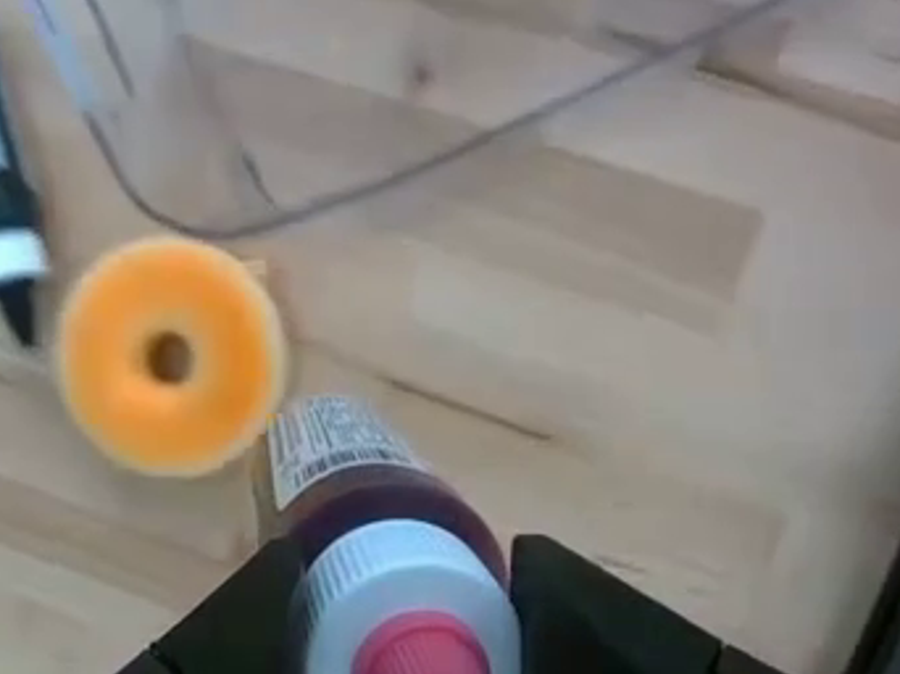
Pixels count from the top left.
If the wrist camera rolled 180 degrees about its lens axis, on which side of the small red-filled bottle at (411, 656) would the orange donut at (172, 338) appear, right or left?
Right.

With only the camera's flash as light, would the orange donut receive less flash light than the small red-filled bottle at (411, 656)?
Yes.

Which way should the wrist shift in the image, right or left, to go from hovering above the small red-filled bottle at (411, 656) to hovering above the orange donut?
Left.

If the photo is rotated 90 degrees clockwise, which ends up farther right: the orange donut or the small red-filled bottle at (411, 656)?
The orange donut.

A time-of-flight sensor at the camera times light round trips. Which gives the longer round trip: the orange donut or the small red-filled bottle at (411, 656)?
The orange donut.

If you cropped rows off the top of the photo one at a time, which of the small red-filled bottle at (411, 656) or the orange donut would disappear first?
The orange donut.

